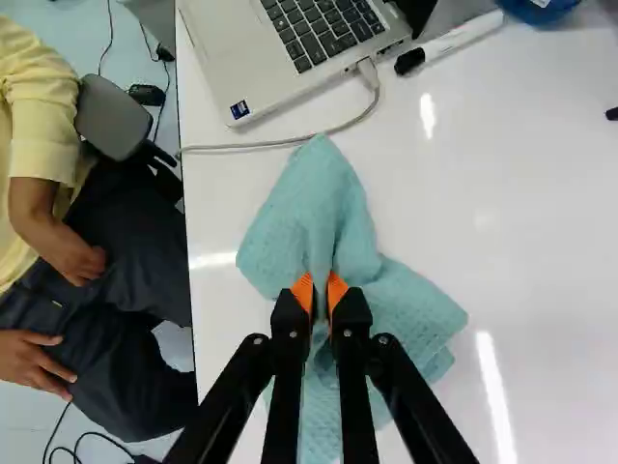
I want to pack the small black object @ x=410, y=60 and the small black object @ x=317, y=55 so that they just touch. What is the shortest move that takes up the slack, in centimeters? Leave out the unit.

7.1

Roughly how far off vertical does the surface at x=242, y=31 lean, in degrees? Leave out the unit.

89

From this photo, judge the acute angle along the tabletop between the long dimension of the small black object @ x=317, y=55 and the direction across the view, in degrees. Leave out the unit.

68

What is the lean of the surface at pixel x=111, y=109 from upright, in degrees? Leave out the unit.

89

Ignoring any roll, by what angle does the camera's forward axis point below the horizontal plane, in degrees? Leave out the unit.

76

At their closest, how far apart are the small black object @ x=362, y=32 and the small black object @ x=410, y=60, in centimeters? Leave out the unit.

3.8

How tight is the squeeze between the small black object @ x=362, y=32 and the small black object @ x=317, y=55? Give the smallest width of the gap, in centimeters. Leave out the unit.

3.7

